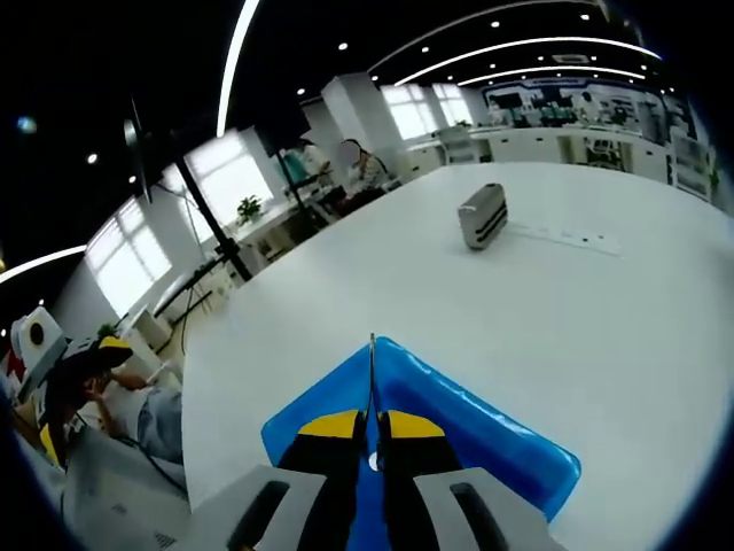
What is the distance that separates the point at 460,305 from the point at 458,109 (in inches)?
286.44

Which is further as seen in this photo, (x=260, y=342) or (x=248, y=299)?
(x=248, y=299)

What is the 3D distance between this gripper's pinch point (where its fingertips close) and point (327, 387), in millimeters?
54

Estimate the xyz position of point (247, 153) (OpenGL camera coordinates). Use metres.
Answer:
(-2.154, 2.478, -3.320)

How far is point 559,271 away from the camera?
221mm

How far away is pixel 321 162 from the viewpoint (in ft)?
6.812

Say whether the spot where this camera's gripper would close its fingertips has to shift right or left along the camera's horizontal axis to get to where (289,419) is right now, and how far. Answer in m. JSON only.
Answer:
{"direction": "left", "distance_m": 0.063}

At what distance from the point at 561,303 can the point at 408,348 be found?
0.166 meters

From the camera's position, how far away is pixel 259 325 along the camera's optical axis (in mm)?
387

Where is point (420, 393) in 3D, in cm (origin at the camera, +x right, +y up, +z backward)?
(3.7, -7.3, -16.7)

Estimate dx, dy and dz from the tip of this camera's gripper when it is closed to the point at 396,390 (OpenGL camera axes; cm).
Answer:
(1.7, -1.7, -6.2)

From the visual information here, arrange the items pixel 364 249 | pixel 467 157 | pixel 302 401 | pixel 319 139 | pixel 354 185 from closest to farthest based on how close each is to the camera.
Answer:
1. pixel 302 401
2. pixel 364 249
3. pixel 354 185
4. pixel 467 157
5. pixel 319 139

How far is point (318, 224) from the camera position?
2272mm

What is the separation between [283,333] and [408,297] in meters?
0.188

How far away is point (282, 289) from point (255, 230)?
1647mm

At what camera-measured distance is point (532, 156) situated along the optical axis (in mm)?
1629

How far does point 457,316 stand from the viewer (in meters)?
0.239

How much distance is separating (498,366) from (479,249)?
199 mm

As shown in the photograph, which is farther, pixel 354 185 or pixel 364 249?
pixel 354 185

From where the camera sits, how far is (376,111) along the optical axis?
124.43 inches

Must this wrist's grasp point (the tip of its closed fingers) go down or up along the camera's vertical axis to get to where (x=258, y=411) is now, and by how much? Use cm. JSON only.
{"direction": "down", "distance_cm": 6.9}

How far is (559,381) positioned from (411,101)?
6.121 meters

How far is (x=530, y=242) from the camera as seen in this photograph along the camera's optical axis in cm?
28.5

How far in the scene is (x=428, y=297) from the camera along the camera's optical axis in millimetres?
281

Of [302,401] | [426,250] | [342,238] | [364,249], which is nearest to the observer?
[302,401]

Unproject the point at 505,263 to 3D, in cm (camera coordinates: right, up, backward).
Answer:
(17.3, 4.0, -27.4)
